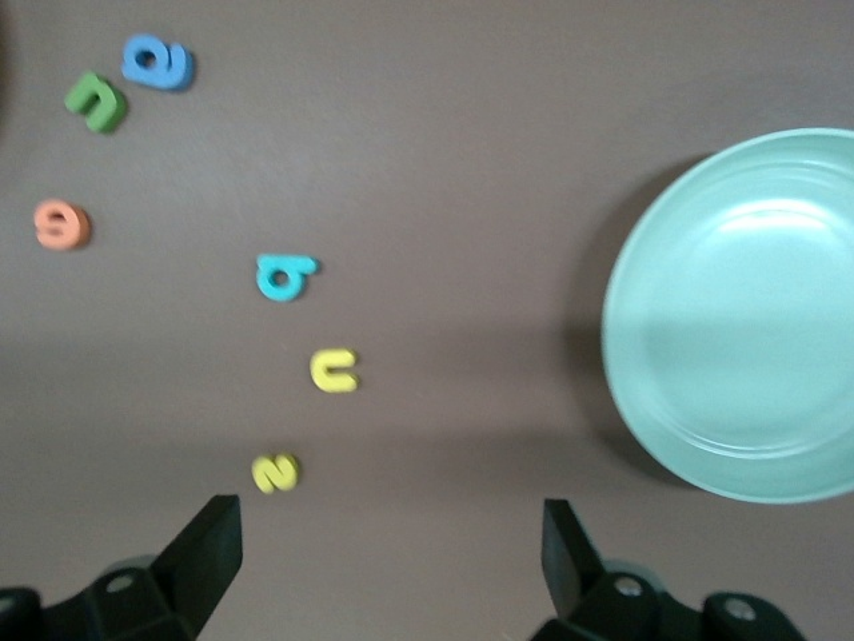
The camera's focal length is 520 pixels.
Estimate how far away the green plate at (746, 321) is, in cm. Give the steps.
Physical span ≈ 19.0 cm
Opposite edges: (727, 148), (727, 497)
Apparent span = 497 − 148 = 349 px
Depth = focal length × physical span ÷ apparent span = 520 × 19.0 ÷ 349 = 28.3 cm
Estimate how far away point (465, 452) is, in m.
0.310
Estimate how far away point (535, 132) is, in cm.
28.2
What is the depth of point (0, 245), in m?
0.298
